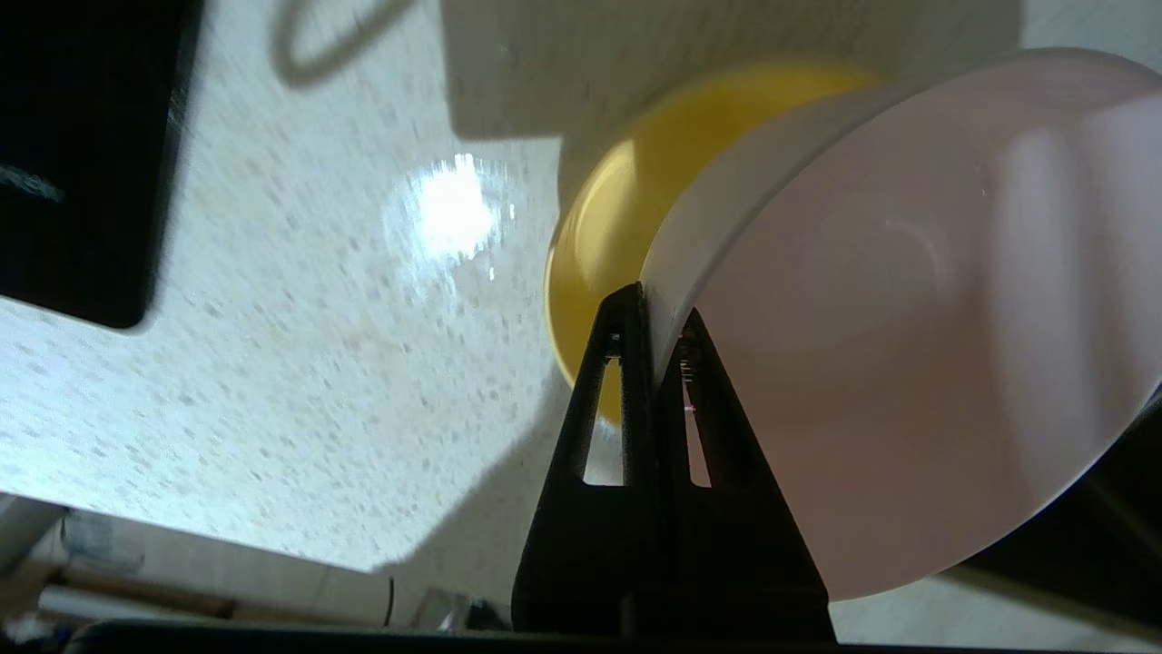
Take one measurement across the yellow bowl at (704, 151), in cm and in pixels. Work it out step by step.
Physical span ≈ 11.5 cm
Edge pixels: (546, 310), (795, 61)
Apparent span = sqrt((795 - 546)^2 + (310 - 61)^2) = 352 px
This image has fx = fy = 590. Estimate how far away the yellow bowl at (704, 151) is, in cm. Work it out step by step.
Distance from the camera = focal length * physical span / apparent span = 590 * 11.5 / 352 = 19.3 cm
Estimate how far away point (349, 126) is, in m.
0.182
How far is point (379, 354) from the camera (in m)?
0.224
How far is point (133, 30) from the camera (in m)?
0.158
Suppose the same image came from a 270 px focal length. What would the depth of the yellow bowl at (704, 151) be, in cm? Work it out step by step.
Distance from the camera = focal length * physical span / apparent span = 270 * 11.5 / 352 = 8.8 cm
